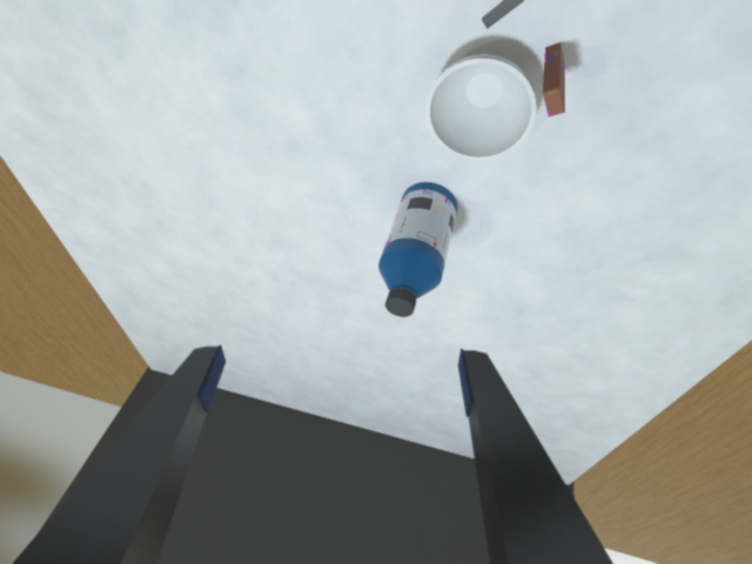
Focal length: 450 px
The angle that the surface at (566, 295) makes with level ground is 0 degrees.
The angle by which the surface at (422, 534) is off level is 90 degrees.
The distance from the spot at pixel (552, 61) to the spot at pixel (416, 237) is 195 mm.
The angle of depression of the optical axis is 38 degrees.
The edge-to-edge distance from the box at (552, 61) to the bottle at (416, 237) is 164 mm.
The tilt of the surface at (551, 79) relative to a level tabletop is 90 degrees.
